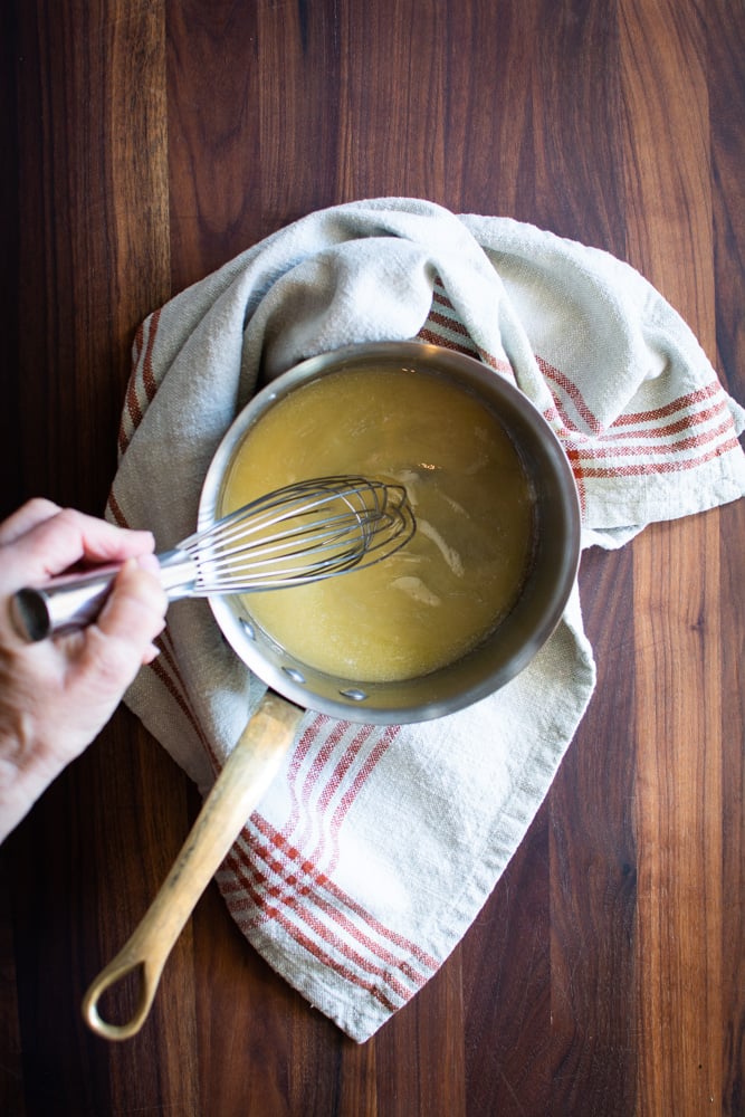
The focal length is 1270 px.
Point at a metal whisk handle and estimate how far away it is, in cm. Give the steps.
Location: (88, 597)
Opposite edges: (12, 619), (196, 565)
Apparent size = √((196 − 12)² + (619 − 565)²) = 192 px
Real size ≈ 7.2 cm
Depth = focal length × real size ÷ apparent size = 1270 × 7.2 ÷ 192 = 47.6 cm
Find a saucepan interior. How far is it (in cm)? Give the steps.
Location: (517, 620)
Opposite edges: (350, 717), (497, 375)
Apparent size = √((497 − 350)² + (717 − 375)²) = 372 px
Real size ≈ 17.3 cm
Depth = focal length × real size ÷ apparent size = 1270 × 17.3 ÷ 372 = 59.1 cm
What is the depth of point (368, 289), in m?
0.57
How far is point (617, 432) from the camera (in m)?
0.63
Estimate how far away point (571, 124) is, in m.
0.65
